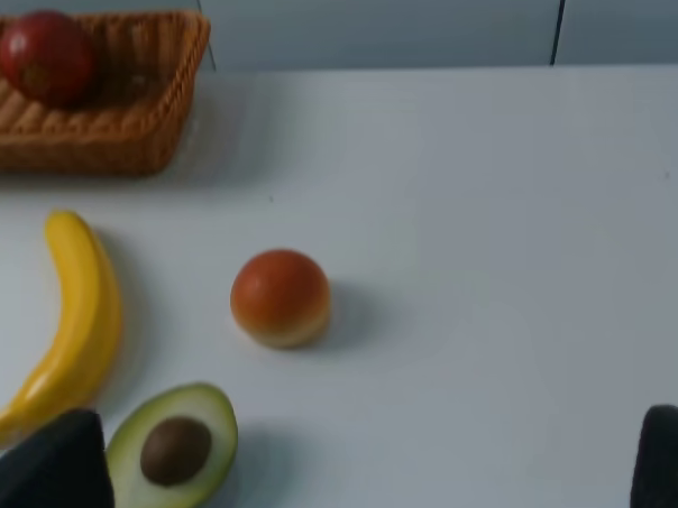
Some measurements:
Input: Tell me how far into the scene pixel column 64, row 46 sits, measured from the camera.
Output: Approx. 59.9 cm.
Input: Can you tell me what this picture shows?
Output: A white tabletop holds a yellow banana, a halved avocado and a round reddish-brown bun-like item, with a brown basket containing a dark red round fruit in the corner and dark gripper tips at the lower edges.
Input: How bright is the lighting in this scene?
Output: The lighting is fairly dim, with soft shadows falling to the right of the objects.
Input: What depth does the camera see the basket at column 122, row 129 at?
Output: Approx. 52.5 cm.
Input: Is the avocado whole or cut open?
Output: It is cut open, with the brown pit showing.
